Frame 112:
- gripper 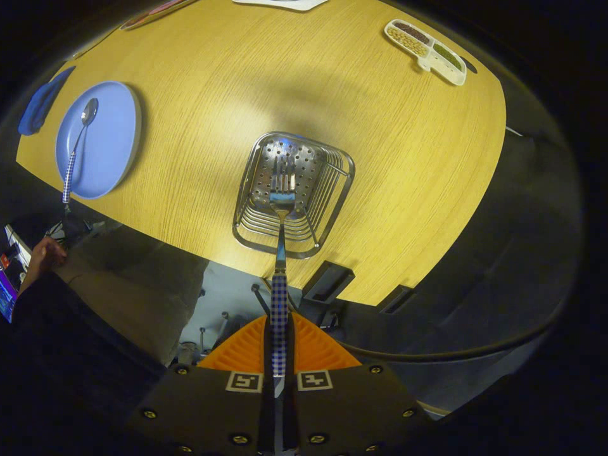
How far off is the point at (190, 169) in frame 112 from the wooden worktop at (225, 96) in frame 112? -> Estimated: 11.4 centimeters.
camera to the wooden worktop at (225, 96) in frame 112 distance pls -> 17.9 centimeters or so.
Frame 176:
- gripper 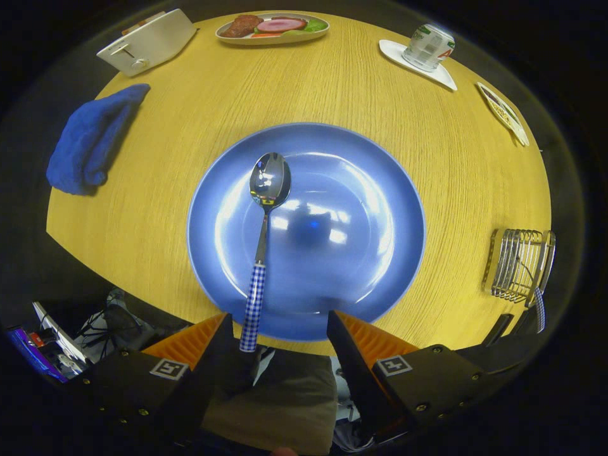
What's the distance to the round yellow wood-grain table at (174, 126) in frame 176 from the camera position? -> Depth: 18.5 centimeters.
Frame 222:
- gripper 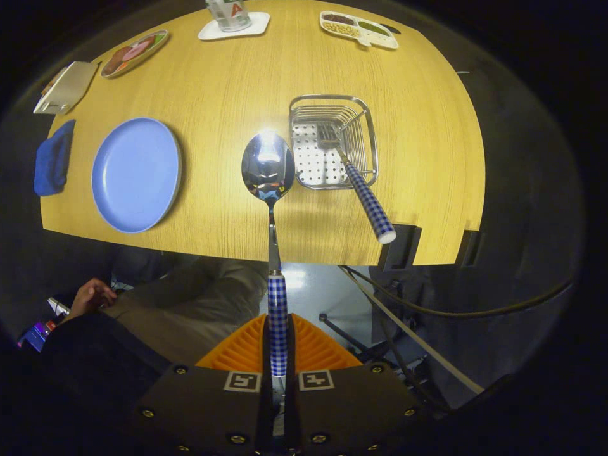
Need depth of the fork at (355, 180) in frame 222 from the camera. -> 16.3 centimeters, roughly.
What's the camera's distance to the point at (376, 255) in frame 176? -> 18.2 centimeters or so.
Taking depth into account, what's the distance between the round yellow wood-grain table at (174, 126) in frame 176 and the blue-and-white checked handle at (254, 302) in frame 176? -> ~24.1 centimeters
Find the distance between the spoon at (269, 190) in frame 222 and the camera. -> Roughly 15.0 centimeters.
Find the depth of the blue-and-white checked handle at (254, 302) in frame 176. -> Around 14.3 centimeters.
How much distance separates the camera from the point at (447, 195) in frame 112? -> 27.6 centimeters, roughly.
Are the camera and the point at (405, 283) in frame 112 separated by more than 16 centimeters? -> yes
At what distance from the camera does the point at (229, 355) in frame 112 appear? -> The point at (229, 355) in frame 112 sits about 7.9 centimeters away.
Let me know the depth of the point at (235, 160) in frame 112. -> I'd estimate 22.2 centimeters.
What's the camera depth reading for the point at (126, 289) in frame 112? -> That's 27.8 centimeters.
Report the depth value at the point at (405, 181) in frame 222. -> Its depth is about 28.1 centimeters.
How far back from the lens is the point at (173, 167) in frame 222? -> Its depth is about 24.4 centimeters.
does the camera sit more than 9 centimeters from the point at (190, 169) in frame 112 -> yes
